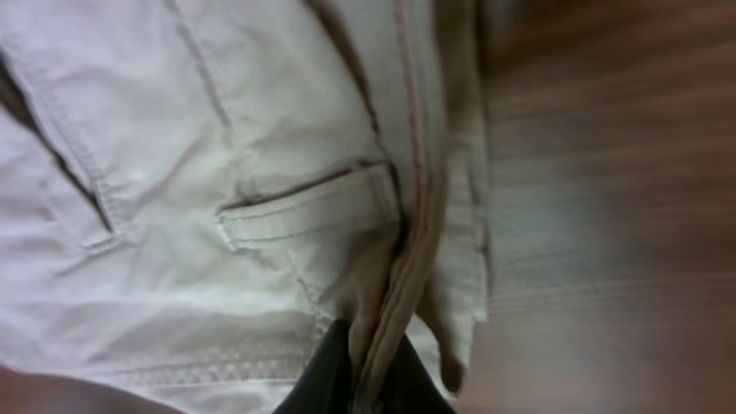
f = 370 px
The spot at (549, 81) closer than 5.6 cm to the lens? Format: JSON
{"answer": false}
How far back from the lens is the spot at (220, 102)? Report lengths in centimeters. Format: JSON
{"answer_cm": 12.3}
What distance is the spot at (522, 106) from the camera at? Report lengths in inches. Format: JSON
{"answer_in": 4.1}
